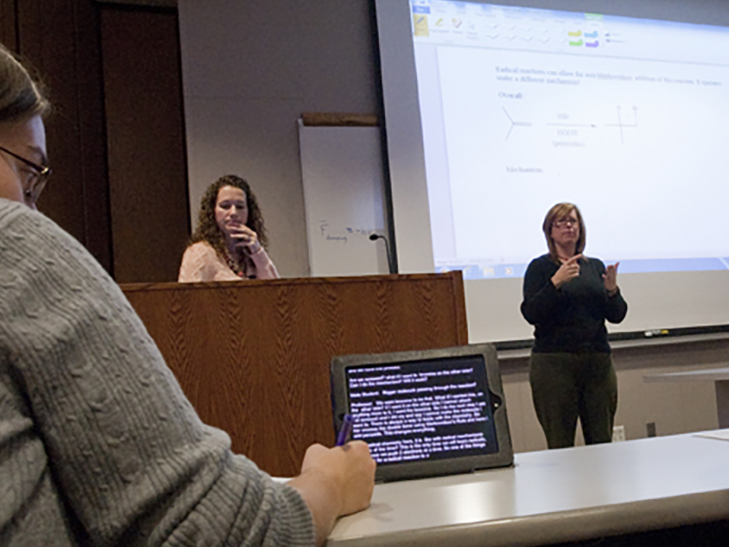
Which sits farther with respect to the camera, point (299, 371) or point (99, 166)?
point (99, 166)

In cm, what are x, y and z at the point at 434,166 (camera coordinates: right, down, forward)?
(31, -46, 367)

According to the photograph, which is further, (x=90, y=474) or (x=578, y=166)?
(x=578, y=166)

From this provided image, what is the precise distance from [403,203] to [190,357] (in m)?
1.80

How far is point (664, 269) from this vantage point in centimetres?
386

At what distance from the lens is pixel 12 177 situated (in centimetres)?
88

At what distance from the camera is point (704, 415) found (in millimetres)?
4058

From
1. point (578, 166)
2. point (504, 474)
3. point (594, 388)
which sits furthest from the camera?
point (578, 166)

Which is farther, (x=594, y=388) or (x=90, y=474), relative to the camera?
(x=594, y=388)

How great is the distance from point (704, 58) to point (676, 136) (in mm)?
461

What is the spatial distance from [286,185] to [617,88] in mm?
1602

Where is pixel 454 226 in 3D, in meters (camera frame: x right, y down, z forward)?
(0.40, -0.20, 3.66)

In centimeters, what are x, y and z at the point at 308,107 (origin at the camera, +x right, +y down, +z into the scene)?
(-24, -75, 389)

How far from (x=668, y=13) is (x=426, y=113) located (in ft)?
4.50

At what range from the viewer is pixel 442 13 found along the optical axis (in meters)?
3.69

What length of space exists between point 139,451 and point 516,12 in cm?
347

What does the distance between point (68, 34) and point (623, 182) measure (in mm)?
2612

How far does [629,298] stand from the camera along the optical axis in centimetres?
381

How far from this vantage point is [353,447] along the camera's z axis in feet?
3.05

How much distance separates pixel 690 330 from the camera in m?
3.91

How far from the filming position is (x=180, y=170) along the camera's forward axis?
4.30 meters

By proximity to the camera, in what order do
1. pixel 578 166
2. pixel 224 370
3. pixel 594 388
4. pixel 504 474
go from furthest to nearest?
pixel 578 166 → pixel 594 388 → pixel 224 370 → pixel 504 474

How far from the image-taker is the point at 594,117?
3819mm
